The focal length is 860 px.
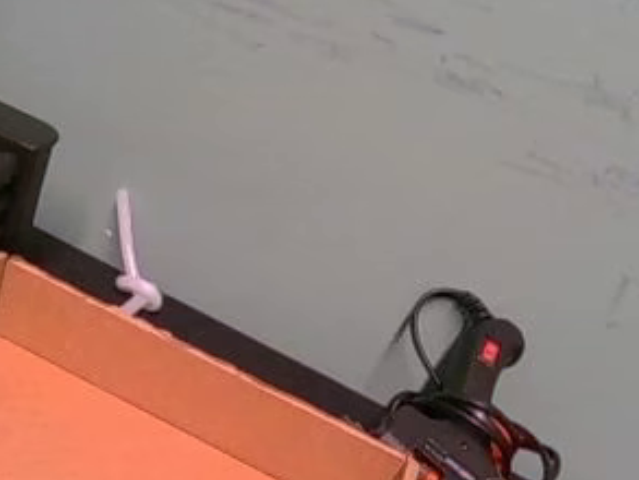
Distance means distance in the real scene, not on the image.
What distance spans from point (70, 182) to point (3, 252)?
0.114 m

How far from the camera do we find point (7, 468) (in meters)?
0.307

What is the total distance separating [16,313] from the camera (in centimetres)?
37.1

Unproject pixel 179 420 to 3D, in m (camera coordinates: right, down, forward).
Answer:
(-0.061, 0.078, 0.365)

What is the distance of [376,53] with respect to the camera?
1.355ft

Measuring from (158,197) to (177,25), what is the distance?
0.294ft

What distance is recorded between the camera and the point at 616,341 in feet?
1.365

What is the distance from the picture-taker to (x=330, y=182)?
0.435m

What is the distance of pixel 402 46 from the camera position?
409mm

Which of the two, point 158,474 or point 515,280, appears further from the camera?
point 515,280

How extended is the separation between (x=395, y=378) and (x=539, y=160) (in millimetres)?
134

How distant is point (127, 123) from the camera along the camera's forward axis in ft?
1.506

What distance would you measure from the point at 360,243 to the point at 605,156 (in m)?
0.120

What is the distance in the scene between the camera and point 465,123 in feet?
1.344

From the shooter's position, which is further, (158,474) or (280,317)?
(280,317)

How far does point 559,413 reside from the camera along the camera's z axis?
43.4 centimetres

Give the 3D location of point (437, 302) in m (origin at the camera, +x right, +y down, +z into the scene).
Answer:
(0.059, 0.032, 0.438)

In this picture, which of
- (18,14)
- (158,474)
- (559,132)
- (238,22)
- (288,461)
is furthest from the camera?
(18,14)

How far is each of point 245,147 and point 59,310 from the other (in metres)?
0.132

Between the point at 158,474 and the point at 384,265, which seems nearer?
the point at 158,474

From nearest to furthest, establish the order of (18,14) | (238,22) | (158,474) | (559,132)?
(158,474)
(559,132)
(238,22)
(18,14)

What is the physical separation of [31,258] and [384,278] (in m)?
0.187

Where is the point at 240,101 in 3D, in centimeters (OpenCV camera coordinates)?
(-4.0, -6.8, 43.8)
